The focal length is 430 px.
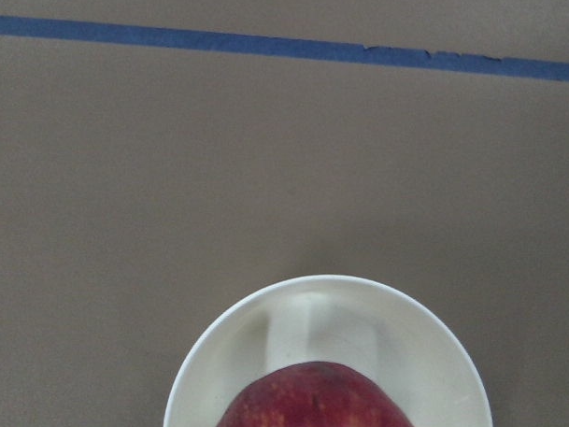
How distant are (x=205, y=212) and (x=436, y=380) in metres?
0.127

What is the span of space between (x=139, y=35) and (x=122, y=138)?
52 millimetres

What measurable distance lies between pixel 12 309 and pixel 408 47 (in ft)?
0.752

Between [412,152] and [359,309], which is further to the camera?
[412,152]

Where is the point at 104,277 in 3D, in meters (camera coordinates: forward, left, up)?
(0.205, 0.085, -0.031)

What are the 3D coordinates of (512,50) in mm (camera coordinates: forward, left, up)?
(217, -114, 81)

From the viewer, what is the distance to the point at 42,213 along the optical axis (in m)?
0.206

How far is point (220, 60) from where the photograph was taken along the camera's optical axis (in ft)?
0.699

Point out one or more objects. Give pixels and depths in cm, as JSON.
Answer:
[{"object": "apple", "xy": [315, 404], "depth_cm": 12.5}, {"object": "bowl", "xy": [357, 316], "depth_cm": 19.2}]

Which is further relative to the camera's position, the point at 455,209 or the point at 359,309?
the point at 455,209

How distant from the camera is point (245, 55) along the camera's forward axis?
21.4 cm

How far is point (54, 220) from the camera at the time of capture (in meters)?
0.206

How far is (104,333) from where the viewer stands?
20.3 cm

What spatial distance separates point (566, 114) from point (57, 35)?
10.03 inches

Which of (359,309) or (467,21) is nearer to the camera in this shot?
(359,309)

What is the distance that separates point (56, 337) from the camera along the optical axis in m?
0.202

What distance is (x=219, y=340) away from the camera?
7.01 inches

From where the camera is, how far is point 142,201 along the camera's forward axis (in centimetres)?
20.7
